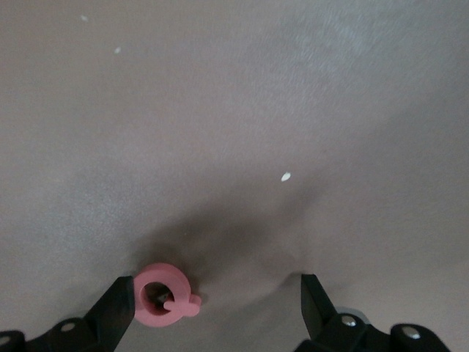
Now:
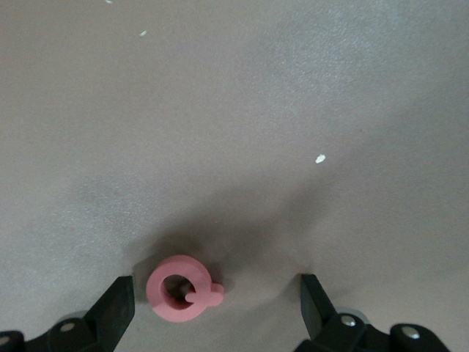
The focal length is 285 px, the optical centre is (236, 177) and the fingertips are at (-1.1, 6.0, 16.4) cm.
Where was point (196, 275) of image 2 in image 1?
[177, 284]
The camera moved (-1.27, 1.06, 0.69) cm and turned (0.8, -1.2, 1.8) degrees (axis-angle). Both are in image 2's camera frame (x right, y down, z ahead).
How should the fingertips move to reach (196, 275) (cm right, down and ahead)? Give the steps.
Same point in image 1: (177, 284)
Lens distortion: small
Corrected for the turn = (177, 284) rotated by (-0.8, 1.2, -1.8) degrees = (186, 290)
Disparity in y = 290 - 275 = 15 px
Pixels from centre = 290 - 177 = 113 px
Depth = (focal length * move down - pixels from centre * move ahead) / disparity = (285 * 1.06 - 113 * 0.69) / 15 = (302.1 - 77.97) / 15 = 224.13 / 15 = 14.9 cm
Right of the camera = (x - centre x) * depth / focal length = (196 - 236) * 14.9 / 285 = -2.1 cm
Down from the camera = (y - centre y) * depth / focal length = (275 - 177) * 14.9 / 285 = 5.1 cm
From the fingertips = (right, down, depth) - fingertips = (-2.1, 5.1, 14.9) - (-1.1, 6.0, 16.4) = (-1.0, -0.9, -1.5) cm
Is that point where the fingertips would close? yes
